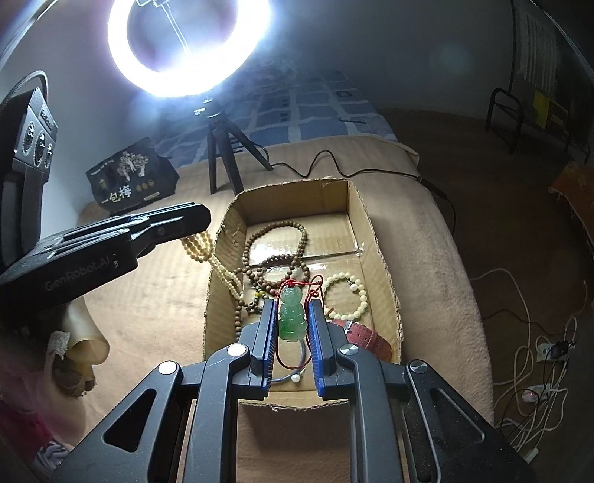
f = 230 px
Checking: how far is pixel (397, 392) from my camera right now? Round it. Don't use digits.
Six centimetres
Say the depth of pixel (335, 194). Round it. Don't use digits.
Thirty-one centimetres
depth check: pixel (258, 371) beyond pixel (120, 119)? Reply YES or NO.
NO
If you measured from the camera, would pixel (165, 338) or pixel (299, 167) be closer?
Pixel (165, 338)
